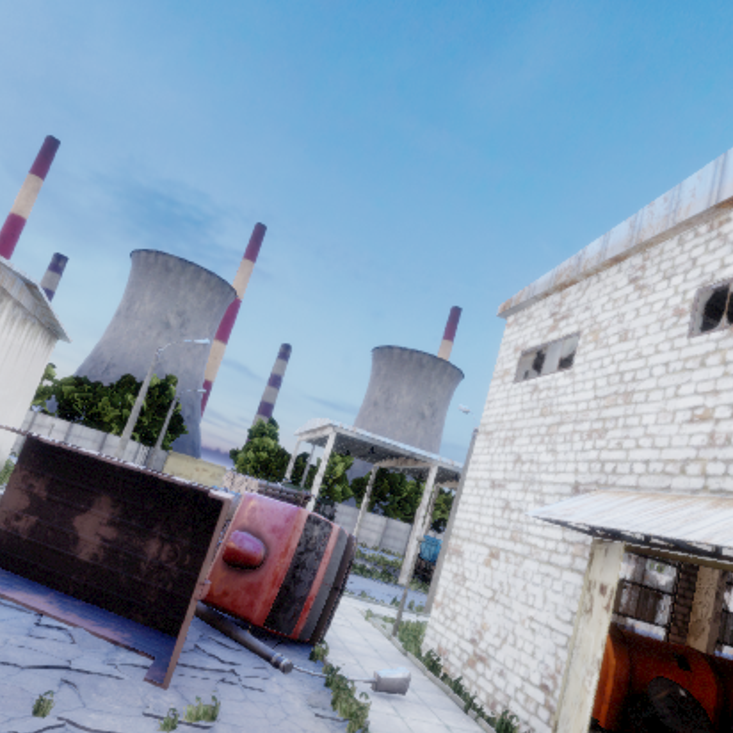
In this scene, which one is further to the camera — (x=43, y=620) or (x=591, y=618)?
(x=43, y=620)

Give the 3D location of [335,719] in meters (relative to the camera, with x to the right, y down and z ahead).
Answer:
(-0.53, 6.13, 9.48)

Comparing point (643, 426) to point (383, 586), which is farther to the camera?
point (383, 586)

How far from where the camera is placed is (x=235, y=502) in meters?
16.8

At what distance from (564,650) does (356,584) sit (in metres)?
19.2

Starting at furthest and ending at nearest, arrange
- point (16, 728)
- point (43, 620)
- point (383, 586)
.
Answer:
point (383, 586)
point (43, 620)
point (16, 728)

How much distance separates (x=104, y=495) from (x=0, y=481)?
17.2 meters

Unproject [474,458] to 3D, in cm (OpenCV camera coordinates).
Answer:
(337, 292, 1750)

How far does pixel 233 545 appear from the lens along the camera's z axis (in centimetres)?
1319

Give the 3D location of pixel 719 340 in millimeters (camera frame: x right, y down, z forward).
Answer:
(6277, -420, 9987)

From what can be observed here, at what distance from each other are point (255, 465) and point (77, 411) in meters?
21.2

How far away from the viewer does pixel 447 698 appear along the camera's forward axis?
12926mm

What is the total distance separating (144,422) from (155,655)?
44.1m

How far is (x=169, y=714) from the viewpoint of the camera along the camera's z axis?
810 centimetres

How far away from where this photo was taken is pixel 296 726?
351 inches

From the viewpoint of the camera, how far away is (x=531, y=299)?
17.2m

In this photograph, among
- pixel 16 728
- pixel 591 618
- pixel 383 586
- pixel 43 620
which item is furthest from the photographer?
pixel 383 586

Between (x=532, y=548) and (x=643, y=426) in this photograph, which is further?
(x=532, y=548)

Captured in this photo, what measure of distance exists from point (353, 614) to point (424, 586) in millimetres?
17068

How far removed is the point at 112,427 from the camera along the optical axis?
51635 millimetres

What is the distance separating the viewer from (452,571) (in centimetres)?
1615

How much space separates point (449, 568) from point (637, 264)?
974 centimetres

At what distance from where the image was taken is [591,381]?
13156 millimetres
